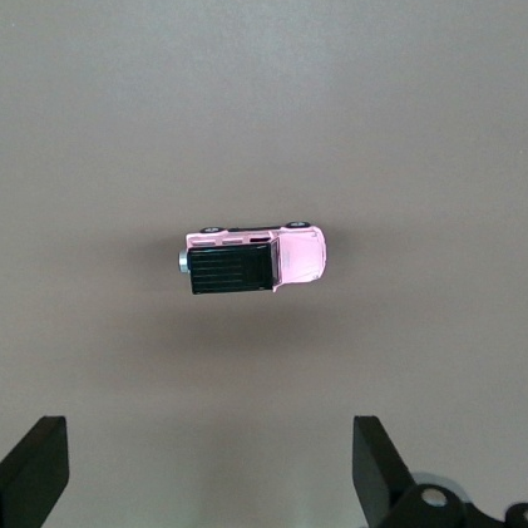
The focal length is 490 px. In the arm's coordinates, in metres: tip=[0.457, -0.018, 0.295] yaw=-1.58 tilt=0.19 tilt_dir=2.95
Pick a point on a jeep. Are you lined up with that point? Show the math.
Jeep: at (253, 258)
Where the gripper would land: (241, 220)
Gap right in the picture: about 0.011 m
Gap up in the picture: about -0.021 m
Picture right, in the arm's axes = (cos(yaw), sin(yaw)) = (cos(-1.58), sin(-1.58)) = (-0.009, -1.000)
Picture up, in the arm's axes = (-sin(yaw), cos(yaw)) = (1.000, -0.009)
Move = gap right * picture right + gap up * picture up = 0.011 * (-0.009, -1.000) + (-0.021) * (1.000, -0.009) = (-0.021, -0.011) m
Goal = tip + move = (0.457, -0.018) + (-0.021, -0.011) = (0.436, -0.029) m
Length of the move = sqrt((-0.021)^2 + (-0.011)^2) = 0.024 m
Lined up (within 0.02 m)? 0.024 >= 0.02, so no
